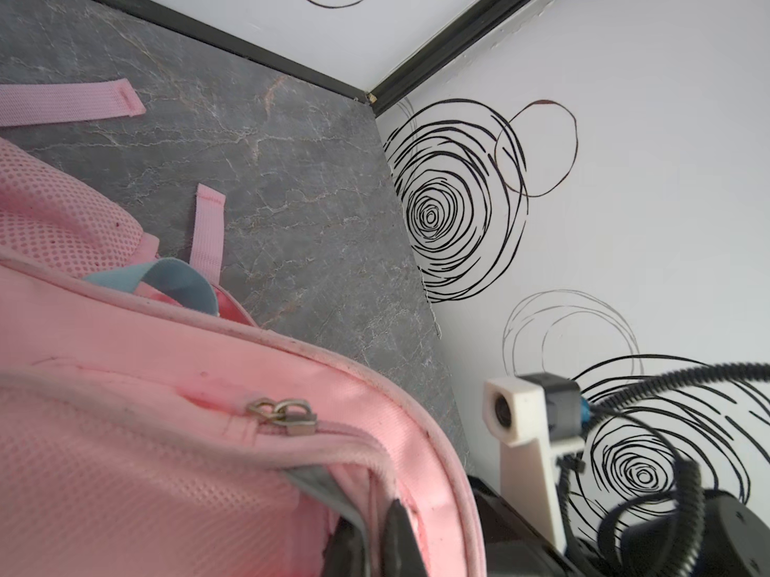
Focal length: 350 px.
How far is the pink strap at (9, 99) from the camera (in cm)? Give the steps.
Real size ≈ 2.9 cm
Edges: (9, 84), (10, 126)
Size in the image = sqrt((10 - 9)^2 + (126 - 84)^2) = 42 px
Depth = focal length * real size / size in the image = 350 * 2.9 / 42 = 24.2 cm
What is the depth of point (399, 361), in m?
0.515
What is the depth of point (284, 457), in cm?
9.6
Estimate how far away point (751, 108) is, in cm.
38.7
